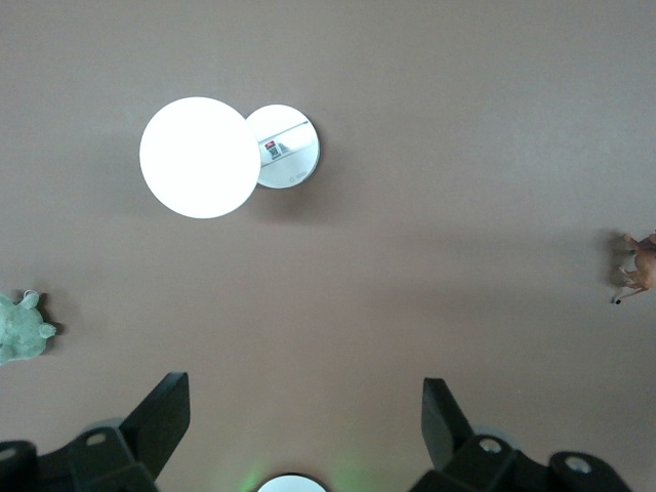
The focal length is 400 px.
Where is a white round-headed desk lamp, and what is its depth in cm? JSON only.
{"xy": [203, 156], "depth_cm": 39.0}
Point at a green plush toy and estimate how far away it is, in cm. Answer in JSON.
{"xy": [24, 330], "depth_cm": 63.1}
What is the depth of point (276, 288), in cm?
64.4
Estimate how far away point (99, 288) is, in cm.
65.3
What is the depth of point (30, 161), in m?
0.616
